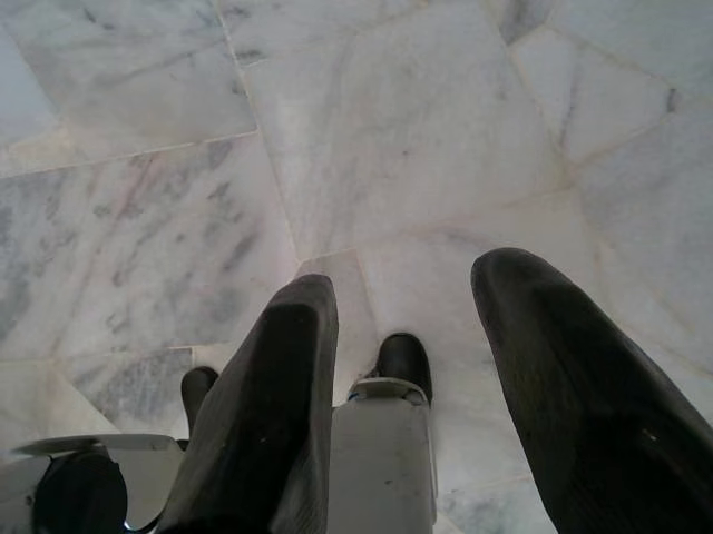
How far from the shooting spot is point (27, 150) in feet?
2.468

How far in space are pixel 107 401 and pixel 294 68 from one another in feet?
1.974

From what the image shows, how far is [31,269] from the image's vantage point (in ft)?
2.465

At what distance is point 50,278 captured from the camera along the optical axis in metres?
0.744

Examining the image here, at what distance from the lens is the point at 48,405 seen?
0.744m

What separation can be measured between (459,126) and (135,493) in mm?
573

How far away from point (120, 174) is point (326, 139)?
0.340 m

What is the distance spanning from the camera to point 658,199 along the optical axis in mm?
601

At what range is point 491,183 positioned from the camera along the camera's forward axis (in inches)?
24.94

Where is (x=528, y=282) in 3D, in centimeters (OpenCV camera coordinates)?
(3.1, 0.4, 8.1)

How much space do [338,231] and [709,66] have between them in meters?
0.541

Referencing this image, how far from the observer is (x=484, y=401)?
62.1 cm

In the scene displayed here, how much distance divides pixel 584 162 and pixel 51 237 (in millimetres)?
831

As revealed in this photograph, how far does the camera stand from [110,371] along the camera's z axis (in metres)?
0.722

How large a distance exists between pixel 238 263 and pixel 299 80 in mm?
289

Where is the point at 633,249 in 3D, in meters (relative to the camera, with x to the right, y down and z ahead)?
(0.378, -0.013, 0.605)

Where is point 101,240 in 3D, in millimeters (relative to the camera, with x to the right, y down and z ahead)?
(-406, -30, 727)

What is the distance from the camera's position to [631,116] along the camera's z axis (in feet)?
1.992
